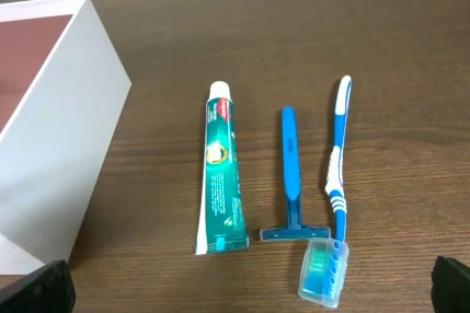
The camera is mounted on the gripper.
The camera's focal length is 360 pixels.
How far are the fingers' ends from the teal Colgate toothpaste tube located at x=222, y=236 in m?
Answer:
0.130
How far are the fingers' ends from the toothbrush located at x=335, y=174 in m?
Answer:
0.160
